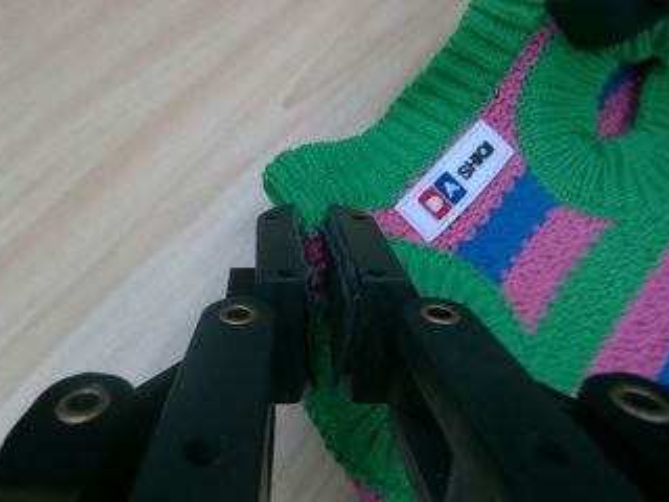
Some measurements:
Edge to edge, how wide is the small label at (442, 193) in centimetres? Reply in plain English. Edge to edge, the small label at (442, 193) spans 1.7 cm.
